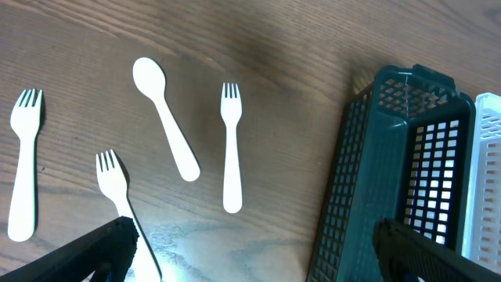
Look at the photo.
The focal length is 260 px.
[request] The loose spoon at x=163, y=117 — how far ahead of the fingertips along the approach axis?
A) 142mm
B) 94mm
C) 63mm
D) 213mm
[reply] D) 213mm
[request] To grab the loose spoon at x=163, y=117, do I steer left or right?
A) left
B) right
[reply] A) left
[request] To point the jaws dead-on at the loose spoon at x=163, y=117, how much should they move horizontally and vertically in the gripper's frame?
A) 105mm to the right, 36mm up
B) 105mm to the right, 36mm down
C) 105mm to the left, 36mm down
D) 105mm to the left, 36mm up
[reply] C) 105mm to the left, 36mm down
